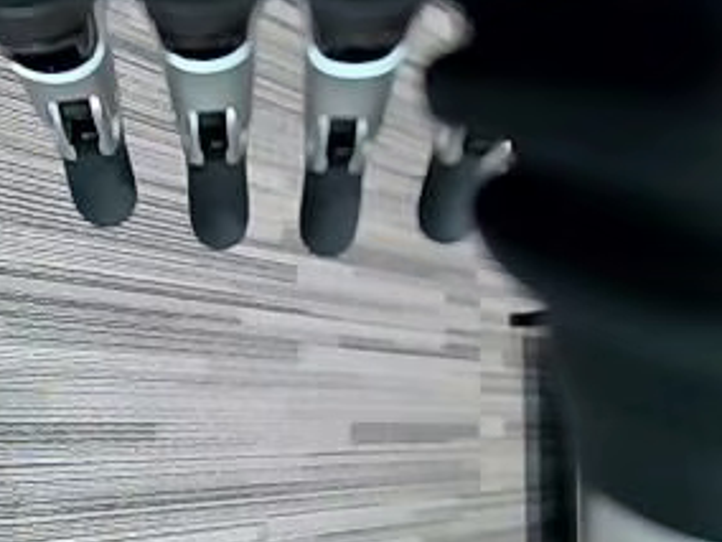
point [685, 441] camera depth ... 2.2 inches
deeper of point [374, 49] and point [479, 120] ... Point [374, 49]
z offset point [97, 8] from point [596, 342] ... 2.1 inches
